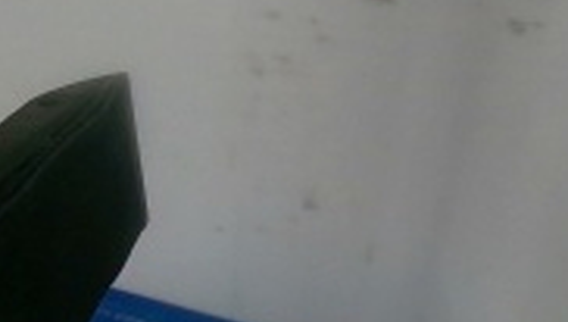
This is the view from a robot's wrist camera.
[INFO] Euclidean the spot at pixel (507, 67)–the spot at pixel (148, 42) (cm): 20
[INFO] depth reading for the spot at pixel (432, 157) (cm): 34
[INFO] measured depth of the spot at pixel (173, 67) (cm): 38
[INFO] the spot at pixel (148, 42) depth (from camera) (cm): 39
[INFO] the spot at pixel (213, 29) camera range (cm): 37
